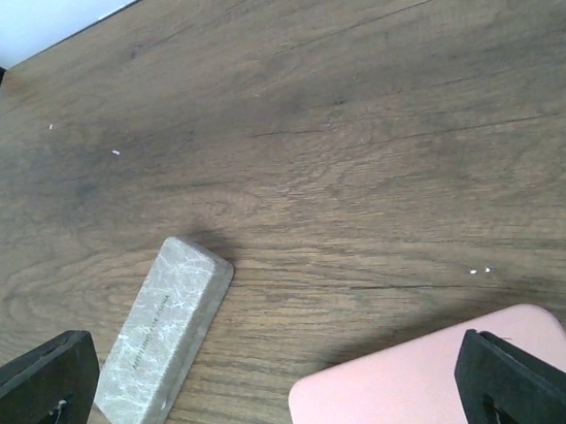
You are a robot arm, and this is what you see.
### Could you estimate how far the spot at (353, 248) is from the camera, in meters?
About 0.30 meters.

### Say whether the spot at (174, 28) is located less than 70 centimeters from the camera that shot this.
Yes.

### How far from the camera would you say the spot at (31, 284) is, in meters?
About 0.50 meters.

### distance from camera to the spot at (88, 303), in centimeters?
About 43 centimeters.

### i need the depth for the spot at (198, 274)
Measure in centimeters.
About 32 centimeters.

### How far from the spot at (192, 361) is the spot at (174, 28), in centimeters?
About 40 centimeters.

